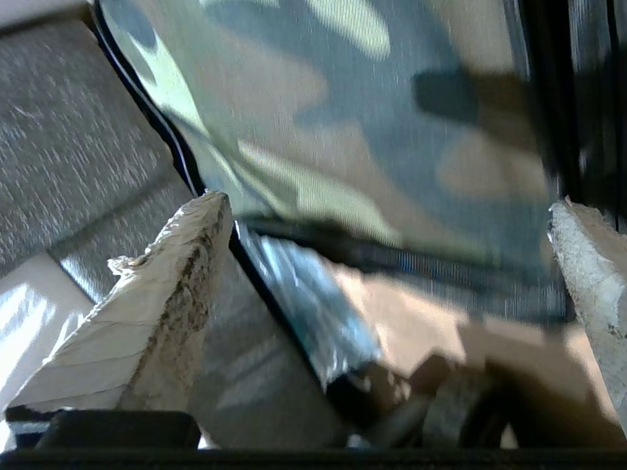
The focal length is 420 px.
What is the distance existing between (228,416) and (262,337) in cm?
15.0

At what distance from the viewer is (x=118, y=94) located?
636mm

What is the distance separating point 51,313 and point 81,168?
214 millimetres

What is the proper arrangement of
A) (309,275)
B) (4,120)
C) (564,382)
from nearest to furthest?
1. (564,382)
2. (4,120)
3. (309,275)

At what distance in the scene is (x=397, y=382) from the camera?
79.6 cm

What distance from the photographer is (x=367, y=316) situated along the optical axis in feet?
2.375

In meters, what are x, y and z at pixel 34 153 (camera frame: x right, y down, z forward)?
(-0.364, -0.108, 0.589)

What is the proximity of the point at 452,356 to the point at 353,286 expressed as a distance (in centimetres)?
19.4

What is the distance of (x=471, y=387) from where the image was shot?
486 mm

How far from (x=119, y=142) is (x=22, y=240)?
0.181 meters

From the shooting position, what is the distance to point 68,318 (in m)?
0.650

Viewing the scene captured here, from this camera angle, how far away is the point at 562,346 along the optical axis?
391 mm

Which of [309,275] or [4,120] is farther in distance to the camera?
[309,275]

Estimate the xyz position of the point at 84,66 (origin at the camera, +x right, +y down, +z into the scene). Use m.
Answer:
(-0.315, -0.234, 0.614)

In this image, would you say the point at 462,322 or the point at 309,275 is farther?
the point at 309,275

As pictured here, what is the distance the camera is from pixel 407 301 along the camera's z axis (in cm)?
58.2

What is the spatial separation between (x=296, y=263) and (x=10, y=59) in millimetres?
477

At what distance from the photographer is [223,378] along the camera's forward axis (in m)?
0.768

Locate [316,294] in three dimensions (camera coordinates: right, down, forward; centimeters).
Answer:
(0.7, 10.5, 75.0)

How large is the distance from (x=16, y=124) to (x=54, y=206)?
0.366 ft

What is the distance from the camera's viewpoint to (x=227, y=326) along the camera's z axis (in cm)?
77.0

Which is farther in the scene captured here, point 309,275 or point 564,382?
point 309,275

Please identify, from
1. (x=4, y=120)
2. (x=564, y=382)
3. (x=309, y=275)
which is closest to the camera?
(x=564, y=382)
